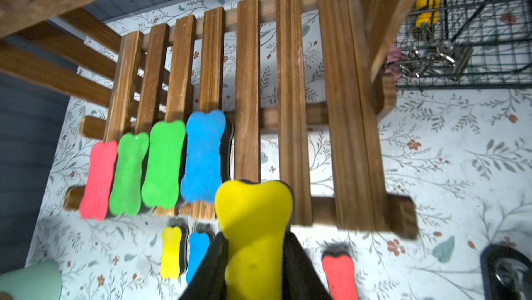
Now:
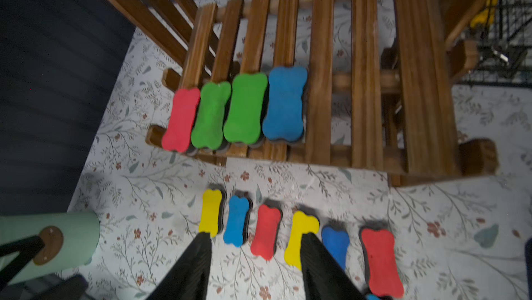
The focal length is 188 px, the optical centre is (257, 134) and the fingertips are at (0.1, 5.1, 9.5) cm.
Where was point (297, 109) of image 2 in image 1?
[215, 165]
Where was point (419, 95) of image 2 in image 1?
[346, 136]
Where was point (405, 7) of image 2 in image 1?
[329, 30]
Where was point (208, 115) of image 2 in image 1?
[126, 175]
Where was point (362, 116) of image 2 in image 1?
[290, 163]
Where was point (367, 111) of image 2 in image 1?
[294, 157]
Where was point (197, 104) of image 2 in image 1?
[115, 161]
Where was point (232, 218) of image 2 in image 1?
[193, 256]
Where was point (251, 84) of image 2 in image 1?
[169, 135]
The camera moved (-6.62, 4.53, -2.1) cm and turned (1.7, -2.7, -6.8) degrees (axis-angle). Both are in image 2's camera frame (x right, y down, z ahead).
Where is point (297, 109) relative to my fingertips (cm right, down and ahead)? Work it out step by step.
In image 1: (215, 165)
Lens distortion: small
Without the rotation = (215, 165) rotated by (-1.7, 2.7, 6.8) degrees = (220, 166)
Disparity in x = 220 - 297 = -77 px
Pixels from centre = 220 - 257 = -37 px
Depth = (focal length * move right - pixels from centre * move ahead) / disparity = (188 * (-6.62) - (-37) * (-2.1)) / (-77) = (-1244.56 - 77.7) / (-77) = -1322.26 / (-77) = 17.2 cm
Right of the camera ~ 3.7 cm
Down from the camera ~ -2.1 cm
From the fingertips = (right, down, depth) - fingertips = (3.7, -2.1, 17.2) - (0.1, 5.1, 9.5) = (3.6, -7.2, 7.7) cm
Between the fingers? no
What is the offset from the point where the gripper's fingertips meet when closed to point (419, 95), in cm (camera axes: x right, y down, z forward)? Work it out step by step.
In image 1: (346, 136)
Lens distortion: small
Without the rotation = (346, 136) rotated by (-1.7, 2.7, 6.8) degrees = (356, 153)
Disparity in x = 356 - 419 = -63 px
Pixels from centre = 356 - 257 = 99 px
Depth = (focal length * move right - pixels from centre * move ahead) / disparity = (188 * (-6.62) - 99 * (-2.1)) / (-63) = (-1244.56 - (-207.9)) / (-63) = -1036.66 / (-63) = 16.5 cm
Right of the camera ~ 14.3 cm
Down from the camera ~ -3.1 cm
From the fingertips = (right, down, depth) - fingertips = (14.3, -3.1, 16.5) - (0.1, 5.1, 9.5) = (14.2, -8.2, 7.0) cm
Between the fingers? no
